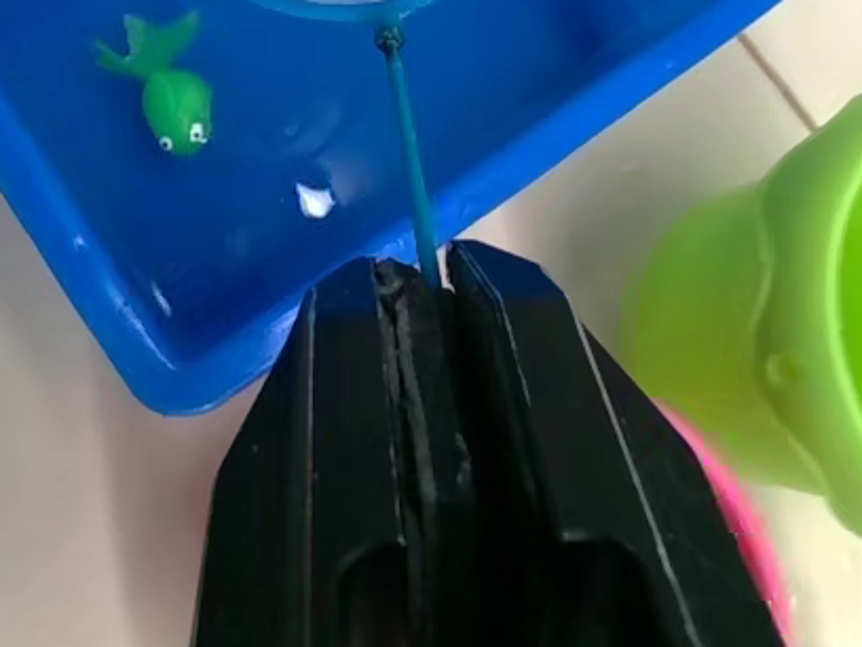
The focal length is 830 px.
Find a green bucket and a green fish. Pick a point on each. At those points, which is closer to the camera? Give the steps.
Green bucket: at (837, 318), depth ≈ 17.4 cm
Green fish: at (176, 91), depth ≈ 21.5 cm
Comparison: 17.4 < 21.5
Closer to the camera: green bucket
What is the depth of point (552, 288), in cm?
7.7
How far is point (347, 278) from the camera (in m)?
0.084
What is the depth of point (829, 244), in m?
0.178
